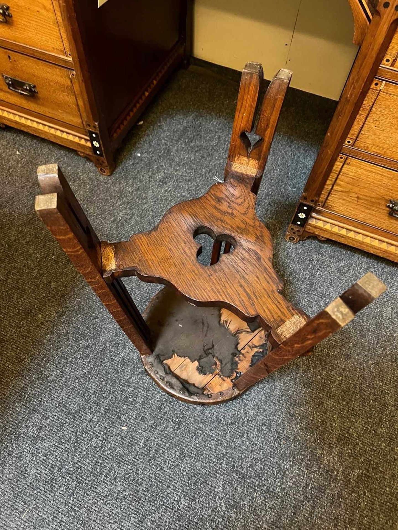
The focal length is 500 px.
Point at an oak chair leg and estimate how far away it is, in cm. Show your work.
Location: (87, 252)
Opposite edges: (38, 168), (148, 354)
Apparent size = √((148 − 38)² + (354 − 168)²) = 216 px
Actual size ≈ 34.0 cm
Distance = focal length × actual size ÷ apparent size = 500 × 34.0 ÷ 216 = 78.7 cm
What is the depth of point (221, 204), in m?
0.93
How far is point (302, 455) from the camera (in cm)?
115.0
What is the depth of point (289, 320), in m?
0.81
